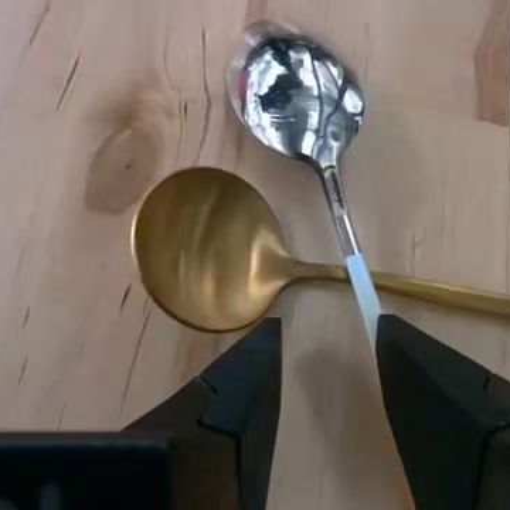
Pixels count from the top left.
the all-gold spoon at <208, 267> lateral side relative to the gripper: Left.
sideways and up-down TCP shift to the silver bowl at <298, 78>: 0.9 centimeters to the left / 5.8 centimeters up.
end effector to the silver bowl at <298, 78> axial: 1.4 centimeters.
the all-gold spoon at <208, 267> above/below tool axis (wrist cam): 2.3 centimeters up.
